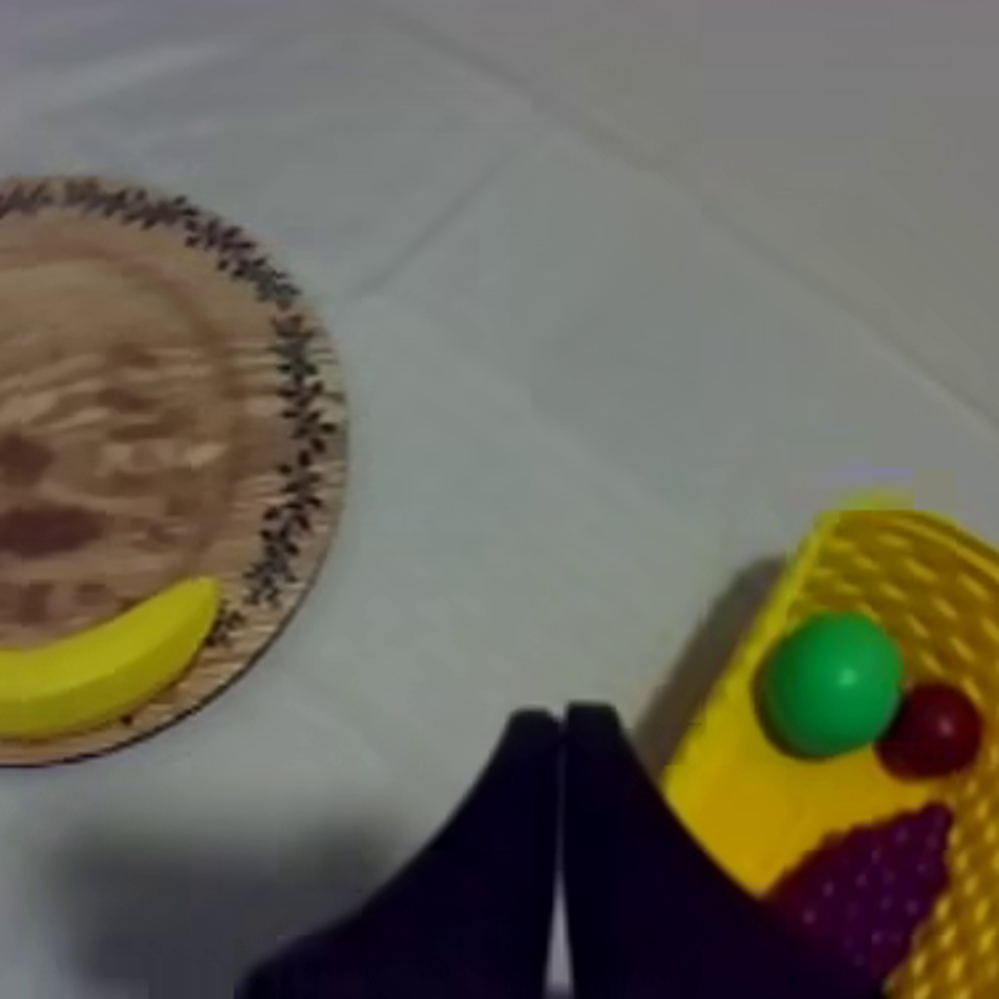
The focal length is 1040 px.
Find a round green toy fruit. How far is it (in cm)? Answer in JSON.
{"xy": [830, 684], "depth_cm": 43.0}
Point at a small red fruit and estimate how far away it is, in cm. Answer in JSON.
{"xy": [933, 726], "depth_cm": 45.3}
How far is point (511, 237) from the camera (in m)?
0.544
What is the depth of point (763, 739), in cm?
45.7
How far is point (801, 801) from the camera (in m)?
0.450
